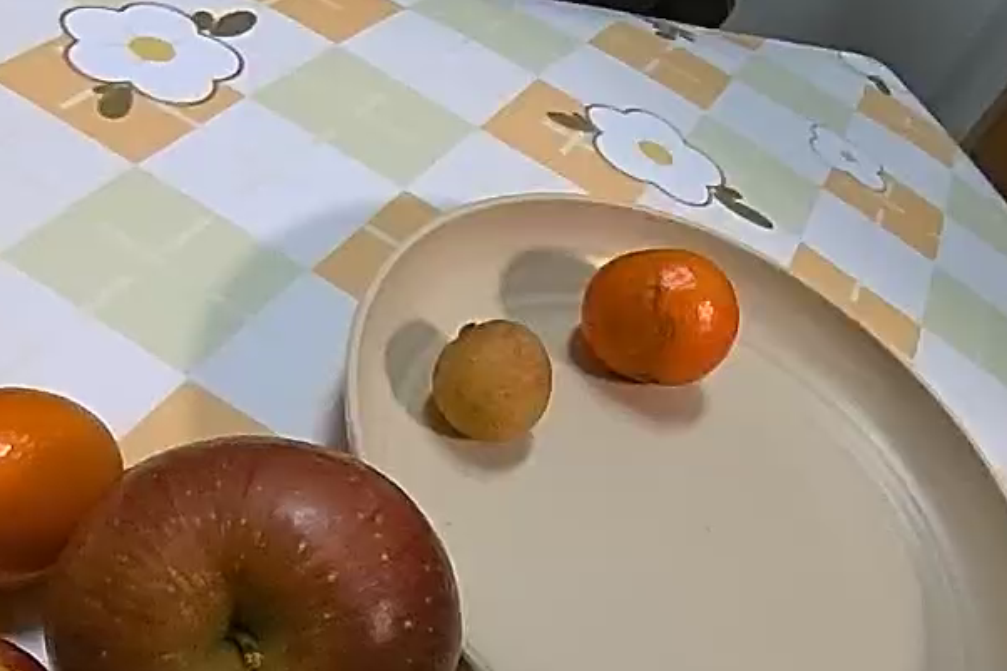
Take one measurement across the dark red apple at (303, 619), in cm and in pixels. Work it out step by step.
Real size ≈ 6.3 cm
Edges: (46, 619), (459, 619)
Size in pixels = 459 − 46 = 413 px
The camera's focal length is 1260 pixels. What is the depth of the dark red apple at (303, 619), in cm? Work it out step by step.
Distance from the camera = focal length × real size ÷ size in pixels = 1260 × 6.3 ÷ 413 = 19.2 cm
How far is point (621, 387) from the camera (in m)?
0.325
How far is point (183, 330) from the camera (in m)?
0.282
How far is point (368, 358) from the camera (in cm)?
27.2
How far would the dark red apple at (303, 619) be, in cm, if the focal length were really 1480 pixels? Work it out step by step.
Distance from the camera = focal length × real size ÷ size in pixels = 1480 × 6.3 ÷ 413 = 22.6 cm
